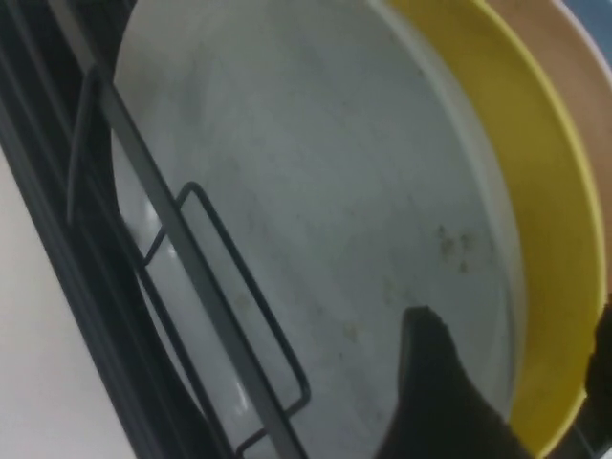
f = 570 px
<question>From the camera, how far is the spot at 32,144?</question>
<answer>around 0.261 m</answer>
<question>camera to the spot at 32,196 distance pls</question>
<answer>around 0.263 m</answer>
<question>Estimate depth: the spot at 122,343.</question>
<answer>around 0.240 m</answer>
